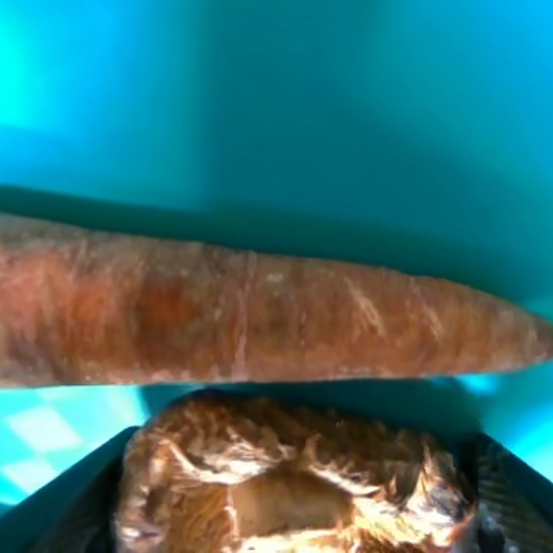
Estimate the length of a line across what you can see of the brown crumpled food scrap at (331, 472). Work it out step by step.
True size ≈ 5.5 cm
Endpoints: (122, 472), (458, 472)
Size in the image = 458 - 122 = 336 px
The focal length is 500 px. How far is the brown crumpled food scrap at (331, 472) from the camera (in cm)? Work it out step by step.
Depth = focal length × true size / size in the image = 500 × 5.5 / 336 = 8.2 cm
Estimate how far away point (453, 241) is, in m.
0.073
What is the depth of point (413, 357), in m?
0.066
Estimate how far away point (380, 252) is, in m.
0.074
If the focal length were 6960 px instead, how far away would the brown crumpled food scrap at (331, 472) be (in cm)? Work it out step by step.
Depth = focal length × true size / size in the image = 6960 × 5.5 / 336 = 113.9 cm
